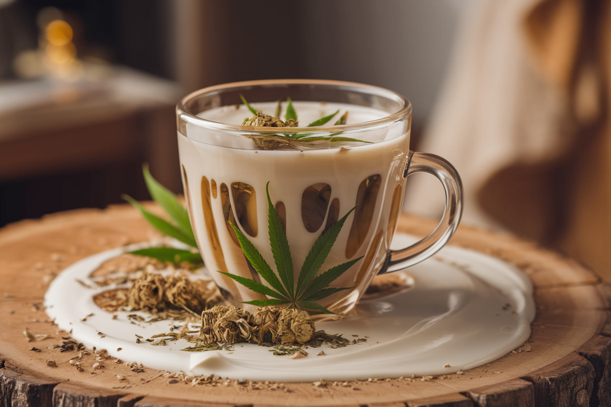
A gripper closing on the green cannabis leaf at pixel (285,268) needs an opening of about 0.049 m.
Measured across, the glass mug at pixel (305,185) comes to 0.108 m.
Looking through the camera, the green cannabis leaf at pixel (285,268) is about 0.427 m away.
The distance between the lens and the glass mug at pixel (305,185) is 0.420 m.
